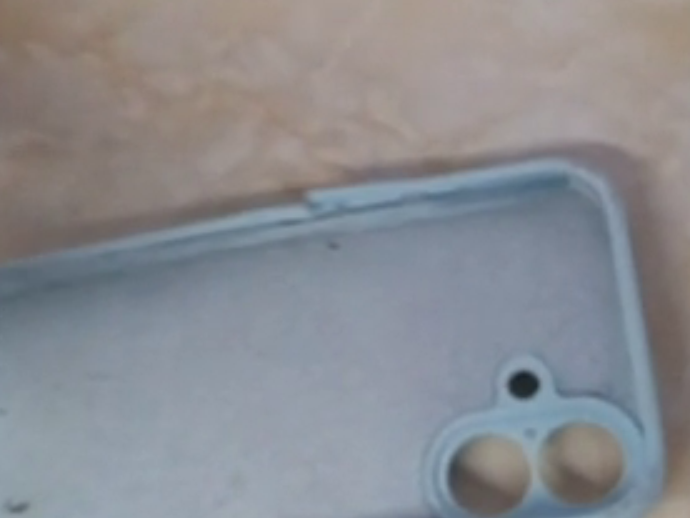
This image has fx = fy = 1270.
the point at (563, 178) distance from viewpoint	25.6 cm.
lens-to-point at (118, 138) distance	29.2 cm.
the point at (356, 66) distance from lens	27.9 cm.
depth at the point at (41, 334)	28.3 cm.
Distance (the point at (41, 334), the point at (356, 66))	9.2 cm.
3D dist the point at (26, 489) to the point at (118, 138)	8.2 cm.
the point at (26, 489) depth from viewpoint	27.2 cm.
